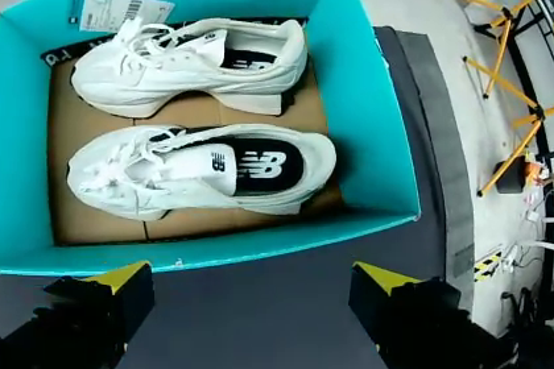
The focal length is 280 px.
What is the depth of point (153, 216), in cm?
30.0
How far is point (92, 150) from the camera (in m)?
0.268
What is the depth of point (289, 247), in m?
0.190
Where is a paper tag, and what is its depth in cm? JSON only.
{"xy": [106, 9], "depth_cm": 25.2}
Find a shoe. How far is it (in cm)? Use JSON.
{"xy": [141, 171], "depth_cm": 24.8}
